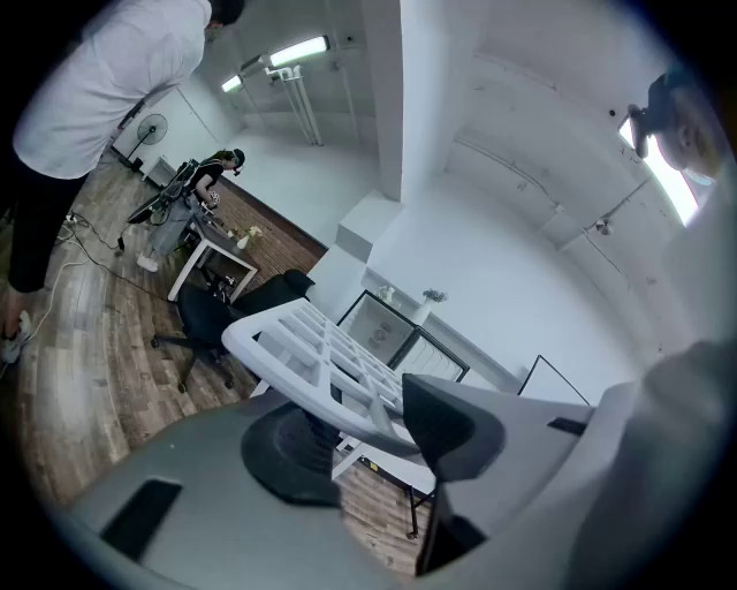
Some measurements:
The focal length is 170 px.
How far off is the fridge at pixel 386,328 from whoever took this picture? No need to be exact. The camera is 1.2 m from the fridge at pixel 386,328.
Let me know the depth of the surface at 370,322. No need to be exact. The surface at 370,322 sits about 1.2 m away.
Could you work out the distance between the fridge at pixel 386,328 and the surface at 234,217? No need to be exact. Looks like 2.8 m.
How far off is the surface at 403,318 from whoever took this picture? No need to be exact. 1.0 m or so.
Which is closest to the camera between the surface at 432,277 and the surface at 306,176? The surface at 432,277 sits closer.
